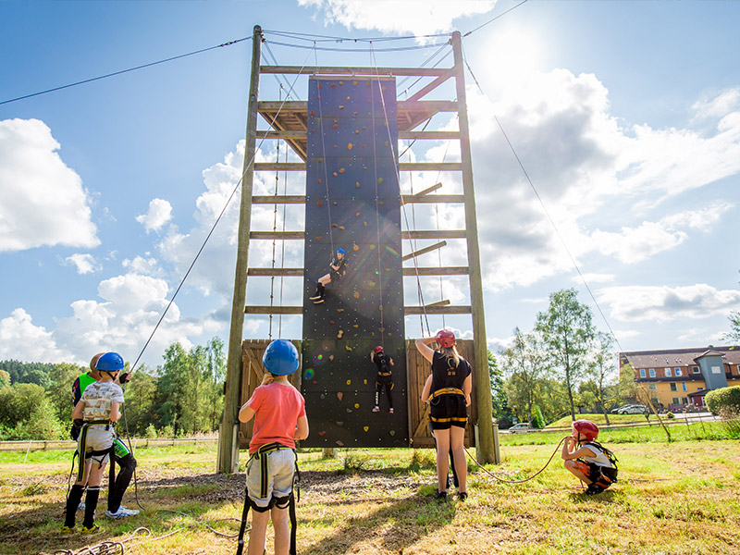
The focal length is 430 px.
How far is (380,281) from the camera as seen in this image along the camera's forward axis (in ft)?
27.7

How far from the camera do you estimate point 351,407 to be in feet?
25.8

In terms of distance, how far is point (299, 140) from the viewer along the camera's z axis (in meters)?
10.6

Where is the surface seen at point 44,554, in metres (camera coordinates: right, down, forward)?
(-2.54, 2.16, 3.32)

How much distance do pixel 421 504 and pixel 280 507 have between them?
8.08 ft

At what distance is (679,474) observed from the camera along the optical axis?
580 centimetres

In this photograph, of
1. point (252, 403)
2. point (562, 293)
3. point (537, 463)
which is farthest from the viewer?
point (562, 293)

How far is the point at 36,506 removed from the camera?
5.18 m

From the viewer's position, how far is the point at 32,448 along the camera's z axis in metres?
16.7

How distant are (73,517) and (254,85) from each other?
8.67 meters

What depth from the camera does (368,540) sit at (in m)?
3.58

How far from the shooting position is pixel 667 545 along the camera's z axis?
313 cm

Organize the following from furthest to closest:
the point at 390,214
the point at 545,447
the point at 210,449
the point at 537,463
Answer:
1. the point at 210,449
2. the point at 545,447
3. the point at 390,214
4. the point at 537,463

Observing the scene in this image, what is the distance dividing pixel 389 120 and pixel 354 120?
0.77 m

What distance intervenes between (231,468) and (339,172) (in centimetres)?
620

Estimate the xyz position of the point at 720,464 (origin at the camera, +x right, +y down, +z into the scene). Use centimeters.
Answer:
(552, 295, 671)

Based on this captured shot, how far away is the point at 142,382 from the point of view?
139ft

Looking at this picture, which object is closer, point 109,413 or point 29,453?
point 109,413

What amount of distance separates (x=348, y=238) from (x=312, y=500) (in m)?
4.91

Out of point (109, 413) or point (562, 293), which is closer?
point (109, 413)

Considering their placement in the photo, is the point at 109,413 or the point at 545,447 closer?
the point at 109,413

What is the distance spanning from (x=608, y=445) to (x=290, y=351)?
43.6 ft

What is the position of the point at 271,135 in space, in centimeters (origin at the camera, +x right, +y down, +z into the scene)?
(-228, -328, 983)
